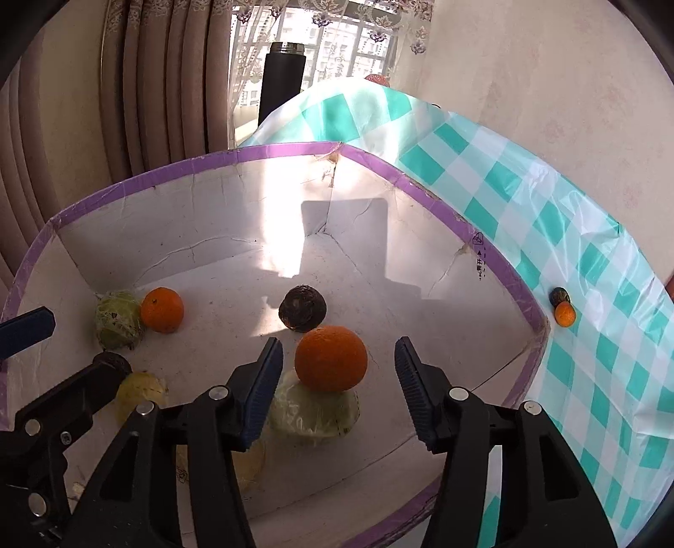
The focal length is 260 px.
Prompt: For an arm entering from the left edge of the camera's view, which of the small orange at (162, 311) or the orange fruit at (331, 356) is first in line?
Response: The small orange

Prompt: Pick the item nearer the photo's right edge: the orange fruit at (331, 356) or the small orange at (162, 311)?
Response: The orange fruit

